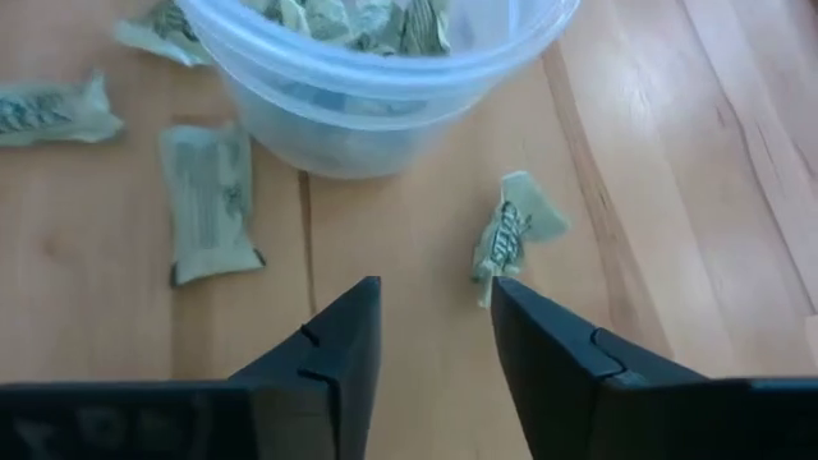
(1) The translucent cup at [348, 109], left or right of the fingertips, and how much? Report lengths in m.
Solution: left 0.024 m
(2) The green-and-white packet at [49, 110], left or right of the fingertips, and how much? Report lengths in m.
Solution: left 0.128 m
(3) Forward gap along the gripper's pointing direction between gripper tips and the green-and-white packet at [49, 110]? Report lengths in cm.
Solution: 4.5 cm
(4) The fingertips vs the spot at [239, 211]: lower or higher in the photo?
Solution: lower
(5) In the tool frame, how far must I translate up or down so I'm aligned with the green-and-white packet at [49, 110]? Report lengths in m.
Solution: up 0.044 m
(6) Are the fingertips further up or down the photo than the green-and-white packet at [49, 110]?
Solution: down
